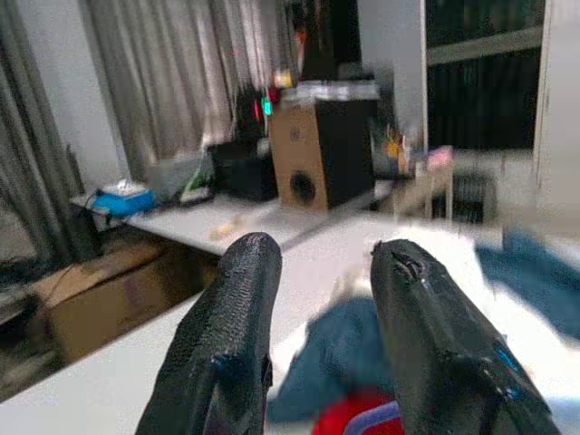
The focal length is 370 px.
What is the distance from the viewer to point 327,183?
1.116 m

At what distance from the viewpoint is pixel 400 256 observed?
0.083 meters

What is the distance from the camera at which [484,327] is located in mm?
64

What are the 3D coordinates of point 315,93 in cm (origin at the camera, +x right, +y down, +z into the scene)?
(6.8, -37.6, 109.7)

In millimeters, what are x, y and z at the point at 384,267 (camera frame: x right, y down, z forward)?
(22, 11, 88)

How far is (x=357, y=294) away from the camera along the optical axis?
0.527 metres

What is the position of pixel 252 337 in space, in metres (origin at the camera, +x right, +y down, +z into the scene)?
(-0.007, 0.020, 0.064)

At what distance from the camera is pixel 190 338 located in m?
0.062

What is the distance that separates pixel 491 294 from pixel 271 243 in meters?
0.414

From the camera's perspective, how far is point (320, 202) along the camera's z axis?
3.771 ft

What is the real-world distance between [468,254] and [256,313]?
51.0 centimetres

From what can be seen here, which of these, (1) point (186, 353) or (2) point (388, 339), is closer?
(1) point (186, 353)

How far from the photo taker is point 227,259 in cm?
8.2

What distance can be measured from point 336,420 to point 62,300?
1.076 m

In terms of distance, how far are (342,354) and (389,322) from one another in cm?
38.3

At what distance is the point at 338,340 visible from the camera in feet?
1.515

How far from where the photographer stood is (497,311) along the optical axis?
1.377 feet
